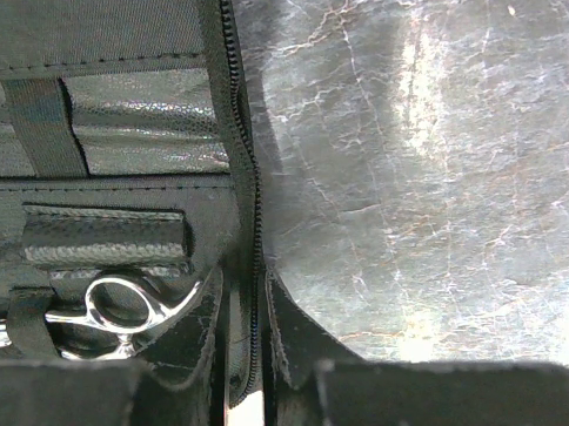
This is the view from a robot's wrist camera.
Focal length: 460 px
Looking through the camera, the spot at pixel (491, 103) is about 120 mm away.
The camera depth at the spot at pixel (154, 163) is 134 mm.
In this image, the depth of the spot at pixel (489, 186) is roughly 131 mm.
